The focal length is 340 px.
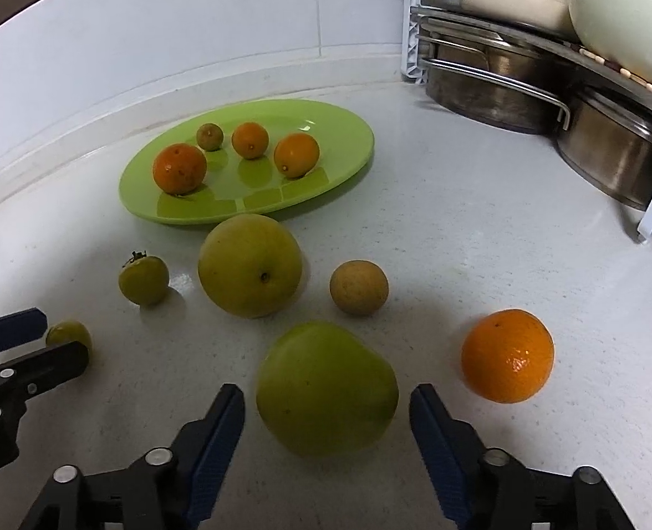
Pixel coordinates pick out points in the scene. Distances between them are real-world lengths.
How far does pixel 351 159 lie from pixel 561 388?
204mm

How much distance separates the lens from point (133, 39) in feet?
1.023

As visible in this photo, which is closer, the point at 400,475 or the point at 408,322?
the point at 400,475

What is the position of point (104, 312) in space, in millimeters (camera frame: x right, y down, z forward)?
(-137, 26, 178)

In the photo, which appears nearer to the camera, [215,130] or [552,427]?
[552,427]

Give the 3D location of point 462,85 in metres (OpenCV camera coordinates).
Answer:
(0.158, -0.215, 0.339)

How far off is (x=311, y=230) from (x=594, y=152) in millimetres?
300

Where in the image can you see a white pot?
(638, 26)

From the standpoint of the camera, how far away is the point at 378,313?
170 mm

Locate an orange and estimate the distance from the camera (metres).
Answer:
(508,356), 0.114 metres

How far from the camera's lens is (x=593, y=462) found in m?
0.102

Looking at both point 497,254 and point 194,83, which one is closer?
point 497,254

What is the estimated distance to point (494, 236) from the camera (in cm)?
21.0

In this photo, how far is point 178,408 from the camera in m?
0.136

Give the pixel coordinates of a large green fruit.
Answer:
(327,387)

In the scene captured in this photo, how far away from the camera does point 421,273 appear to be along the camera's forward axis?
18.9cm

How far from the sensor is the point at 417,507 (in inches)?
4.06

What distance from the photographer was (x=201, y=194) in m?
0.249

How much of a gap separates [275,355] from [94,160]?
0.404 m

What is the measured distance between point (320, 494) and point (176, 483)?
7.1cm
